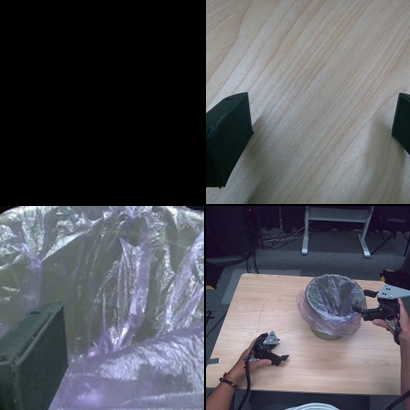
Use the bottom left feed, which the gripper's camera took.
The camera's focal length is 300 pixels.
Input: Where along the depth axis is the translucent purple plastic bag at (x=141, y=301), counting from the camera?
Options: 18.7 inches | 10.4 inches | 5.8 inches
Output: 10.4 inches
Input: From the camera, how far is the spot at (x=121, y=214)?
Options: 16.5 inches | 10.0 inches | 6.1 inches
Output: 10.0 inches
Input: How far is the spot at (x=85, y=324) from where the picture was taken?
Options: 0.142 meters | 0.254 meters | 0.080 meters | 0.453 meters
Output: 0.254 meters
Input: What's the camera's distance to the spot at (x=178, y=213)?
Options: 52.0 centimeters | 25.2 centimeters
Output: 25.2 centimeters
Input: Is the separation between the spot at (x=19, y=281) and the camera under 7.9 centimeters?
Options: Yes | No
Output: No
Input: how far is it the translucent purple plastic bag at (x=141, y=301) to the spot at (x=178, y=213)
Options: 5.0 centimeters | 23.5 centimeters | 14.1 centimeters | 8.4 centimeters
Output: 8.4 centimeters
